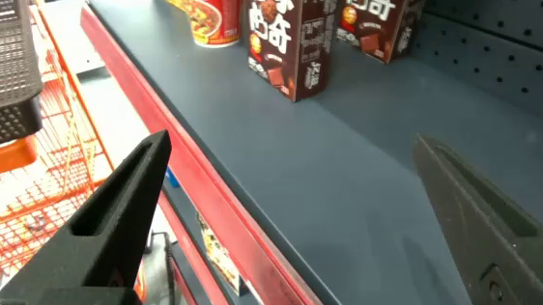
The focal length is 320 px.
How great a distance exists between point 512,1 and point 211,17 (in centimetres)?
31.7

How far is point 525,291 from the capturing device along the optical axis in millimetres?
68

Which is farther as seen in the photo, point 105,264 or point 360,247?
point 360,247

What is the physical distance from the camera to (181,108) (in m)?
0.322

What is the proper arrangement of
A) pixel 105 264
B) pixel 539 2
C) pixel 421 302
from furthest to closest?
pixel 539 2 > pixel 421 302 > pixel 105 264

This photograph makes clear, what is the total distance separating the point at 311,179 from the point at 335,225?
44 millimetres

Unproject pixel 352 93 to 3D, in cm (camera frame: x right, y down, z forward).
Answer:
(8.4, -6.2, 32.9)

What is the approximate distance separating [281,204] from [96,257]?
0.180m

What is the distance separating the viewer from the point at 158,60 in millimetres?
384

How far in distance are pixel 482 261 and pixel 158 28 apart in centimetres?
46.7

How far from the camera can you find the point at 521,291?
0.228ft

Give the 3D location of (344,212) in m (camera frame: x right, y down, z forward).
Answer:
(0.055, 0.045, 0.236)

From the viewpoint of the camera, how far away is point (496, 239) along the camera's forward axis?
0.077m

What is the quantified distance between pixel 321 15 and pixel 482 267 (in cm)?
24.9

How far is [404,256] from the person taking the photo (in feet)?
0.696

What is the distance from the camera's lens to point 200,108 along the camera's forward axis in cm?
32.1

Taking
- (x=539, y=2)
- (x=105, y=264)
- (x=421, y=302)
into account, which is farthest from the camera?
(x=539, y=2)

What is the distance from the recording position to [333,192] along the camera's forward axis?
0.248 m

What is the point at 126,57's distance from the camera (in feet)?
1.269

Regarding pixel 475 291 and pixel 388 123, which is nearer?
pixel 475 291

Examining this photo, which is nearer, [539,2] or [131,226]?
[131,226]

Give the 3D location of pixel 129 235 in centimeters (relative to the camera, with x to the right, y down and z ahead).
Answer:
(-3.9, 2.3, 8.6)

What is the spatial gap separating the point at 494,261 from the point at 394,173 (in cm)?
18.5
